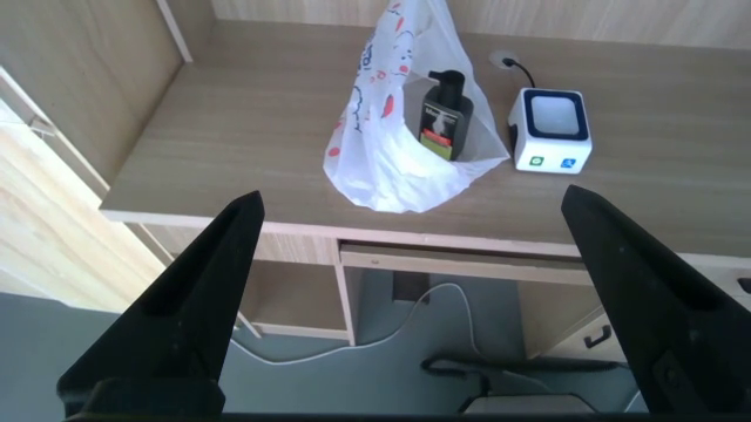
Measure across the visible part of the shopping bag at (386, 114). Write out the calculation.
Physical span: about 23.7 cm
Endpoints: (331, 137), (474, 78)
Span in pixels = sqrt((474 - 331)^2 + (137 - 78)^2) = 155 px
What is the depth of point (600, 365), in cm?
110.5
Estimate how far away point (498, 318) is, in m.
1.182
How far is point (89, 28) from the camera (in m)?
0.514
